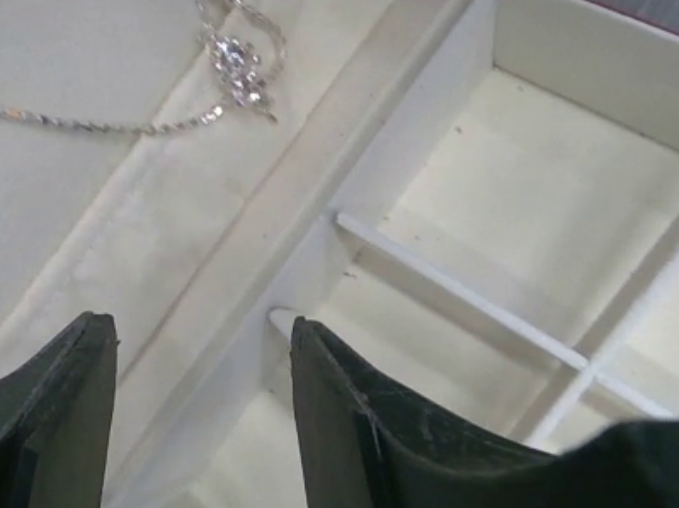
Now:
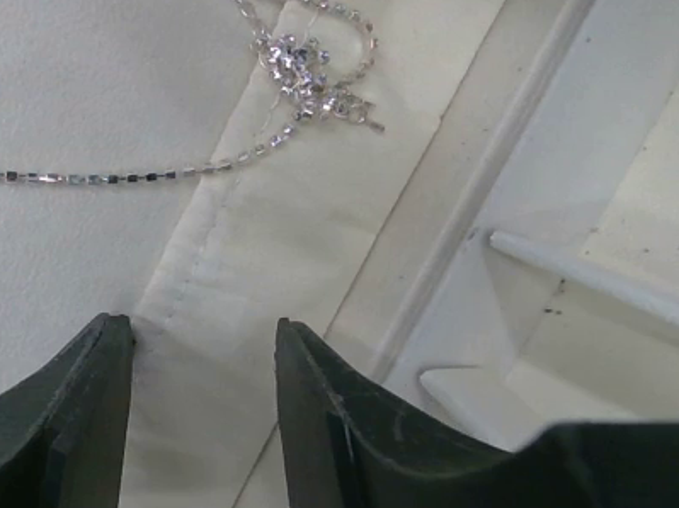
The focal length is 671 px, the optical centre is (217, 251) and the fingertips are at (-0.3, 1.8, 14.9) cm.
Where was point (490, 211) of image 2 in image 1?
[339, 196]
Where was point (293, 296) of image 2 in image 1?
[185, 242]
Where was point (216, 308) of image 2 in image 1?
[129, 245]
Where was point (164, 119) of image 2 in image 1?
[121, 82]
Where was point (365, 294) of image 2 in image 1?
[233, 245]
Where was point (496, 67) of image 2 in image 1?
[352, 88]
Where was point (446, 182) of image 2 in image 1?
[307, 169]
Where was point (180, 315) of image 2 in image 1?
[100, 248]
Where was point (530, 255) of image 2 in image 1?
[362, 233]
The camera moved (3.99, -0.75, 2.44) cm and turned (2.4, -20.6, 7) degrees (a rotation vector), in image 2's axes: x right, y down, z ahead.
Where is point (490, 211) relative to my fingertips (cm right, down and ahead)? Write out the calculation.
In image 1: (339, 196)
Lens distortion: small
Without the rotation = (339, 196) rotated by (-2.4, 20.6, -7) degrees = (610, 186)
Disparity in x = 610 - 490 = 120 px
Pixels from centre = 610 - 217 = 393 px
Depth = (focal length * move right - pixels from centre * move ahead) / disparity = (671 * 3.99 - 393 * 2.44) / 120 = (2677.29 - 958.92) / 120 = 1718.37 / 120 = 14.3 cm
Right of the camera = (x - centre x) * depth / focal length = (490 - 217) * 14.3 / 671 = 5.8 cm
Down from the camera = (y - centre y) * depth / focal length = (211 - 251) * 14.3 / 671 = -0.9 cm
From the fingertips = (right, down, depth) - fingertips = (5.8, -0.9, 14.3) - (-0.3, 1.8, 14.9) = (6.1, -2.7, -0.6) cm
Between the fingers? no
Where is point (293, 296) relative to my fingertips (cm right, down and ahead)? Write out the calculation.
In image 1: (185, 242)
Lens distortion: small
Without the rotation = (185, 242) rotated by (-2.4, 20.6, -7) degrees = (434, 259)
Disparity in x = 434 - 293 = 141 px
Pixels from centre = 434 - 217 = 217 px
Depth = (focal length * move right - pixels from centre * move ahead) / disparity = (671 * 3.99 - 217 * 2.44) / 141 = (2677.29 - 529.48) / 141 = 2147.81 / 141 = 15.2 cm
Right of the camera = (x - centre x) * depth / focal length = (293 - 217) * 15.2 / 671 = 1.7 cm
Down from the camera = (y - centre y) * depth / focal length = (296 - 251) * 15.2 / 671 = 1.0 cm
From the fingertips = (right, down, depth) - fingertips = (1.7, 1.0, 15.2) - (-0.3, 1.8, 14.9) = (2.0, -0.8, 0.3) cm
Between the fingers? maybe
